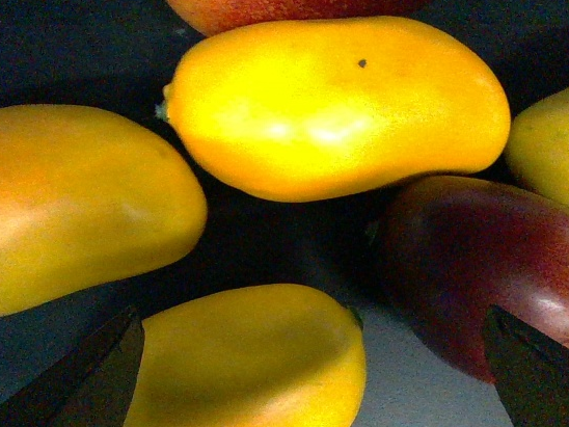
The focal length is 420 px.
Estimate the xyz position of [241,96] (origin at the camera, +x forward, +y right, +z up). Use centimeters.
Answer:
(12.0, -1.3, 3.4)

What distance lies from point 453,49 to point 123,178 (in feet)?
0.35

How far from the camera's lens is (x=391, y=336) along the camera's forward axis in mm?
156

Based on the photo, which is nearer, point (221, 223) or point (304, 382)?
point (304, 382)

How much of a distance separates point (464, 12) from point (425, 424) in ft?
0.56

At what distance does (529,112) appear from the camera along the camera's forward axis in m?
0.15

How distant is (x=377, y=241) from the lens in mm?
139

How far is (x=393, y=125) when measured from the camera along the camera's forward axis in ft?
0.40

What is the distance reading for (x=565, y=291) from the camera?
0.360 ft

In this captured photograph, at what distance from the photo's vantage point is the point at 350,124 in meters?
0.12

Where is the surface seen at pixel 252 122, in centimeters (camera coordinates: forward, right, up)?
(12.0, -0.9, 2.6)

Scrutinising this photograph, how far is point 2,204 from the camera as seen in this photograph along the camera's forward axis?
10.6 cm

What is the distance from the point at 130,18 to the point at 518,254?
168 mm

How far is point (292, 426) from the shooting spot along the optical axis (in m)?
0.10

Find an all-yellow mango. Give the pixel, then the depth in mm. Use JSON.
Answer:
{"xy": [248, 375], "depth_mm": 105}

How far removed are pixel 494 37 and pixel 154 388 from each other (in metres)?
0.19

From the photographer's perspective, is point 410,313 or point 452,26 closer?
point 410,313

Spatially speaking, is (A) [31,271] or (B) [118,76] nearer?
(A) [31,271]
